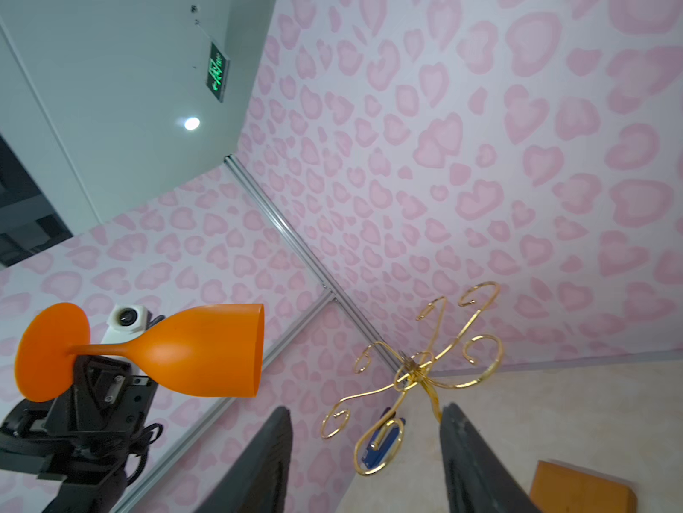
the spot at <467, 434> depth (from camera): 7.5 centimeters
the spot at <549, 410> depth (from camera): 51.2 centimeters
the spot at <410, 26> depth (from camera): 48.1 centimeters
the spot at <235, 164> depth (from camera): 100.8 centimeters
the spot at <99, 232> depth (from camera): 80.5 centimeters
